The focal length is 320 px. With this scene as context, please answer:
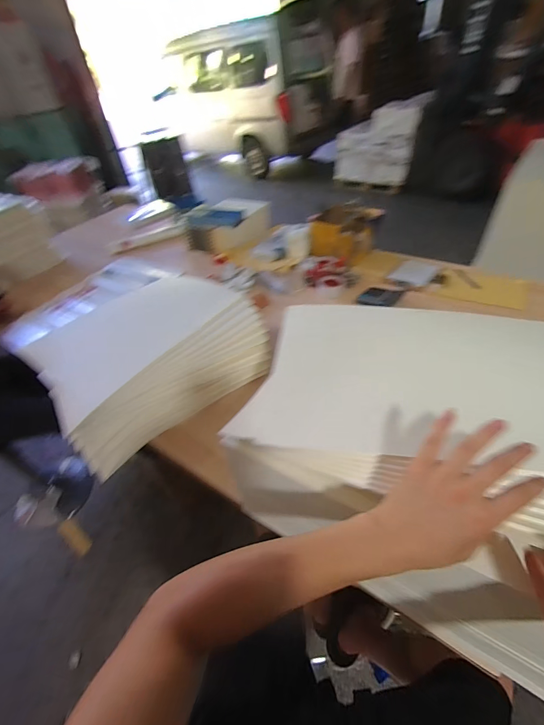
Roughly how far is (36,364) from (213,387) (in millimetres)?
483

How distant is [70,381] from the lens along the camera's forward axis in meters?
0.810

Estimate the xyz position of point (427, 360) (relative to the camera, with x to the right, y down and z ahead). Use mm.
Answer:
(312, -2, 667)

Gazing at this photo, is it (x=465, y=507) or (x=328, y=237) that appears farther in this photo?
(x=328, y=237)

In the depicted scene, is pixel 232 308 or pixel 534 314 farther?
pixel 534 314

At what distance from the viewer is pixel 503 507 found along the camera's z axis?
0.975 ft

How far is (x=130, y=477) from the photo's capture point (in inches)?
63.20

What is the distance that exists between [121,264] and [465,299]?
1488mm

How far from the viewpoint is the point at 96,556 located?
142.4 centimetres

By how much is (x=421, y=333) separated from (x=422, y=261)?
73.4 cm

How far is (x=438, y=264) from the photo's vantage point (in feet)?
4.072

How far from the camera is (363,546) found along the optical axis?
30.7cm

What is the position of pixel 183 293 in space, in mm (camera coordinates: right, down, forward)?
(-320, -246, 1151)

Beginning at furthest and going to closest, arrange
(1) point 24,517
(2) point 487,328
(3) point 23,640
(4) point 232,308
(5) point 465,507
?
(1) point 24,517 > (3) point 23,640 > (4) point 232,308 > (2) point 487,328 > (5) point 465,507

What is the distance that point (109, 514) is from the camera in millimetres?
1516

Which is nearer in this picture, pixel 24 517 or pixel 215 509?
pixel 215 509

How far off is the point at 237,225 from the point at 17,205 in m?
1.024

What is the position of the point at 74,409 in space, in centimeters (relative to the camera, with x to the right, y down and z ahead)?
(-49.2, 11.8, 77.6)

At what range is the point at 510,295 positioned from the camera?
3.692 ft

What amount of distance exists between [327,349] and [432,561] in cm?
44.4

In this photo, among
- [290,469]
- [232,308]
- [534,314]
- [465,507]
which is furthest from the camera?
[534,314]

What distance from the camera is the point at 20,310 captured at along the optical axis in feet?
4.912

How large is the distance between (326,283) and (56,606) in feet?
5.760
